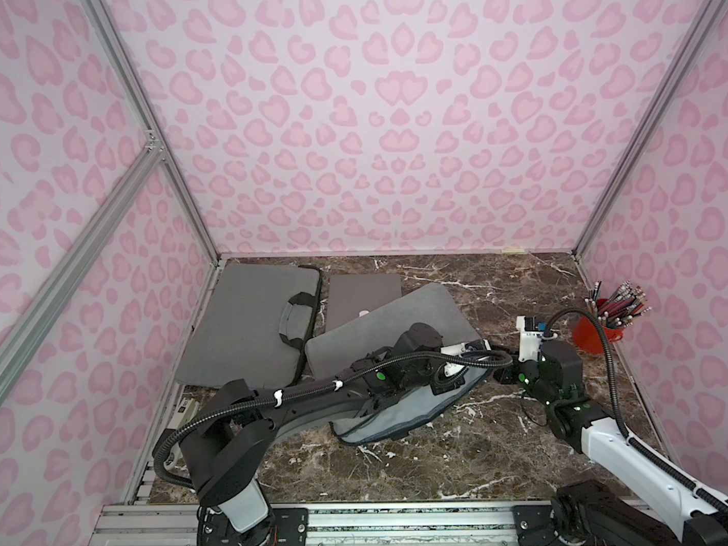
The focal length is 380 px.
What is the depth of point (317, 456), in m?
0.845
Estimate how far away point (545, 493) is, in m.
0.793
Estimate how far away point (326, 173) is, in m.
1.057
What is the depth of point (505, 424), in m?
0.887
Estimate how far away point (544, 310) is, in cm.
109.5
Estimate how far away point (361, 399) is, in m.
0.566
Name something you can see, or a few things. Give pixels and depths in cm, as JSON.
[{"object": "pens bundle in cup", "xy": [615, 309], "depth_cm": 92.2}]
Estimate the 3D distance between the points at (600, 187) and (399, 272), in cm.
61.9
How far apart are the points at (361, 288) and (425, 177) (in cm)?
36.9
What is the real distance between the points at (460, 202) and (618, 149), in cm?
41.9
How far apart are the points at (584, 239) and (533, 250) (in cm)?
15.2
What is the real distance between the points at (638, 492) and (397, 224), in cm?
87.0
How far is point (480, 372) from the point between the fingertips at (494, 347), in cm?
6.7
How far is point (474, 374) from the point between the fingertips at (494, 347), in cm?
7.8
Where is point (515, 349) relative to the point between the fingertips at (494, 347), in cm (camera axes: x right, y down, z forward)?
1.8, -0.8, -7.8
